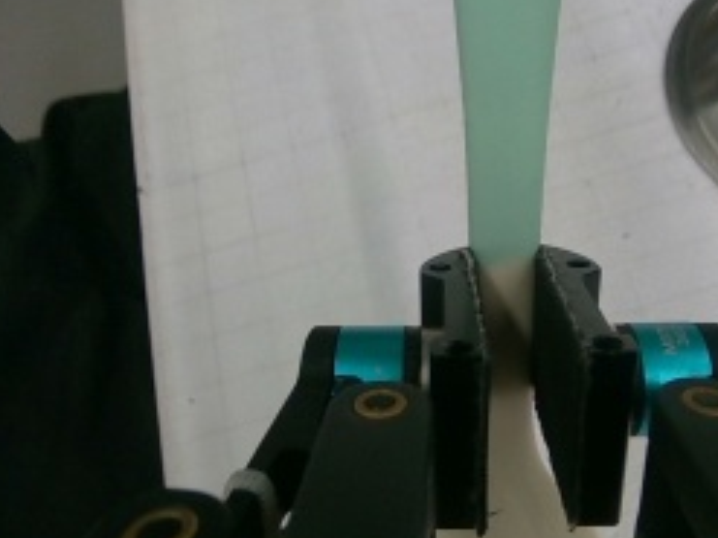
Query: What's the range from the camera to pixel x=18, y=501?
A: 14.7 inches B: 9.9 inches
Result: A: 14.7 inches
Query: the depth at pixel x=704, y=353?
A: 13.5 inches B: 2.9 inches C: 1.3 inches D: 6.3 inches
Result: B: 2.9 inches
Query: Length of the straight line joining pixel x=704, y=353 and pixel x=582, y=88?
A: 35.0 inches B: 8.8 inches C: 69.9 inches D: 17.5 inches
Result: B: 8.8 inches
